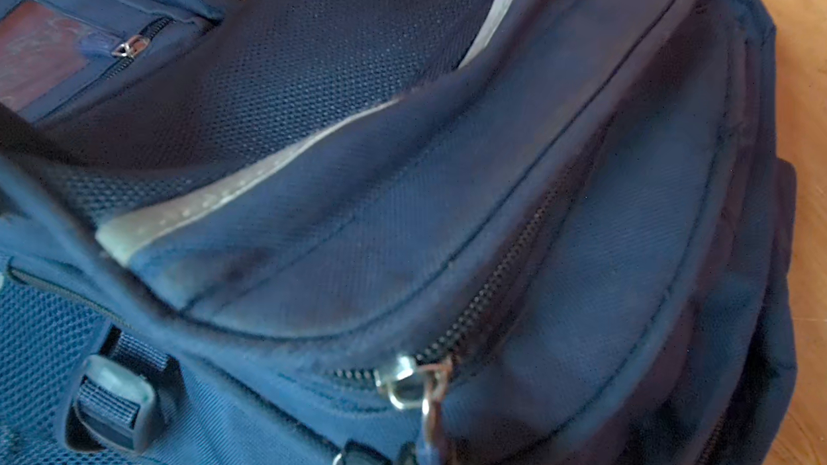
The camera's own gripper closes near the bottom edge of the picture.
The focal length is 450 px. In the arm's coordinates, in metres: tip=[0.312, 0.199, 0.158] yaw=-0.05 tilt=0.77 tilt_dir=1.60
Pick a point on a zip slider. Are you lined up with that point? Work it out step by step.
Zip slider: pixel (137, 42)
Going straight down, the gripper lands at: (451, 399)
Error right in the picture: about -0.139 m
Error up in the picture: about 0.151 m
Picture right, in the arm's axes = (cos(yaw), sin(yaw)) = (cos(-0.05), sin(-0.05)) = (0.999, -0.050)
Picture up, in the arm's axes = (-sin(yaw), cos(yaw)) = (0.050, 0.999)
Move = error right * picture right + error up * picture up = -0.139 * (0.999, -0.050) + 0.151 * (0.050, 0.999) = (-0.131, 0.158) m
New position = tip + move = (0.312, 0.199) + (-0.131, 0.158) = (0.181, 0.357) m
Length of the move = sqrt((-0.131)^2 + 0.158^2) = 0.205 m
Lined up (within 0.02 m)? 0.205 >= 0.02, so no
